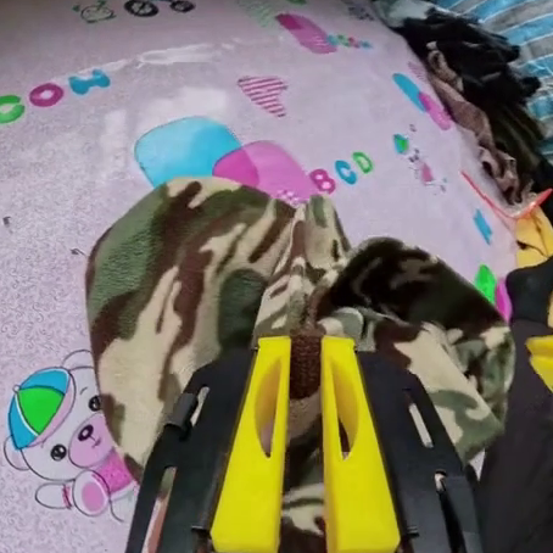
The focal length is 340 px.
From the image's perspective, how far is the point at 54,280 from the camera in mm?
343

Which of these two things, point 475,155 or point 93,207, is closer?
point 93,207

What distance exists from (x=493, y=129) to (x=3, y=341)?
146.5cm

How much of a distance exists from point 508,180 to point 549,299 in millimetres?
492

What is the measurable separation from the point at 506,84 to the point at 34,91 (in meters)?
1.310

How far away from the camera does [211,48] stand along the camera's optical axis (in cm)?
60.9

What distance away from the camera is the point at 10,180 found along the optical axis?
35.4 cm

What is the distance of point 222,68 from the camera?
1.963 feet

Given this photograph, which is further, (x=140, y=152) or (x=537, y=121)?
(x=537, y=121)

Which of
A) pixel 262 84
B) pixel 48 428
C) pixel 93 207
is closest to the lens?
pixel 48 428

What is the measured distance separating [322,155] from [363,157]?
4.72 inches

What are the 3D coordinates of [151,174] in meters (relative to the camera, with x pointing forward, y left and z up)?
(0.449, 0.168, 0.142)

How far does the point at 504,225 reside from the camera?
104.4 cm

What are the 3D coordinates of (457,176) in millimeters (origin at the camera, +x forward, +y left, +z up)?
(945, -534, 323)

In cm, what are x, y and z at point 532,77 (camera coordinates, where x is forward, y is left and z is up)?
(98.9, -93.8, 81.7)

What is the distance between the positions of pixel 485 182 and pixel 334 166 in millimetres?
750

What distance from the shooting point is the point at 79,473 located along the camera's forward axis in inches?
11.09

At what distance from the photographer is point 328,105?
716mm

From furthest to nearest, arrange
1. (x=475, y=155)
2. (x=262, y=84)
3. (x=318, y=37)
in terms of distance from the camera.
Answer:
(x=475, y=155)
(x=318, y=37)
(x=262, y=84)

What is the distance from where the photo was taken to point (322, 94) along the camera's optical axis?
72.1 centimetres

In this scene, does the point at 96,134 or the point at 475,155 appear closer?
the point at 96,134

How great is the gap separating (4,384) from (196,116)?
458 millimetres

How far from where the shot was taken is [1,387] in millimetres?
277
